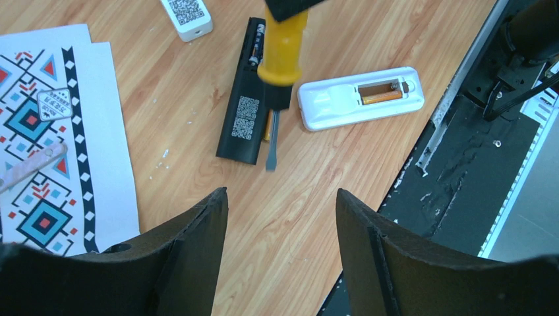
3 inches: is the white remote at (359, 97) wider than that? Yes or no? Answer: no
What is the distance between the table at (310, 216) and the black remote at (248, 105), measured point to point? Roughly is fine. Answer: 5 inches
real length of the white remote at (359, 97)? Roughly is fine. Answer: 5 inches
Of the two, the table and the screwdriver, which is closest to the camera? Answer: the screwdriver
